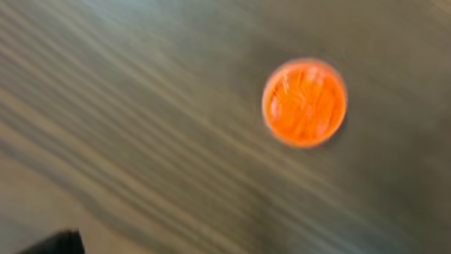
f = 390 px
### For a 3 centimetres opening, is the orange toy located at (x=304, y=104) narrow enough? Reply YES or NO.
NO

### How much distance separates the camera from the orange toy located at (x=304, y=104) (centimetres)?
23.6

